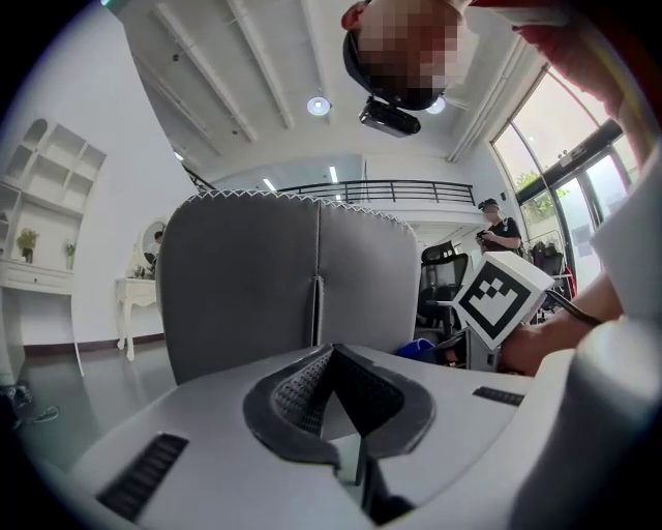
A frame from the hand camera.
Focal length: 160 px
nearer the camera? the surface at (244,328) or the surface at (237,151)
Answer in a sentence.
Between the surface at (244,328) and the surface at (237,151), the lens is nearest to the surface at (244,328).
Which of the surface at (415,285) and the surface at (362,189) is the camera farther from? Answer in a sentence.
Between the surface at (415,285) and the surface at (362,189), the greater distance from the camera belongs to the surface at (362,189).
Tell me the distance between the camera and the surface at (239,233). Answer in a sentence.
In this image, the depth of the surface at (239,233) is roughly 126 millimeters.
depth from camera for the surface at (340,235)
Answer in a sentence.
Along the camera's viewing axis, the surface at (340,235) is 155 millimeters out.
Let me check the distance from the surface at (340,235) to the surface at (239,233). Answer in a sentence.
The 3D distance between the surface at (340,235) and the surface at (239,233) comes to 96 millimeters.
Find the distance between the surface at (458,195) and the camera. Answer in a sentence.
The surface at (458,195) sits 3774 millimeters from the camera.
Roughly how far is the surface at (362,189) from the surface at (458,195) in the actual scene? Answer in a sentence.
In the real scene, the surface at (362,189) and the surface at (458,195) are separated by 3048 millimeters, point to point.
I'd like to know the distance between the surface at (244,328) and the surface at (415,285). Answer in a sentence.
A string stretched from the surface at (244,328) to the surface at (415,285) would measure 213 millimeters.
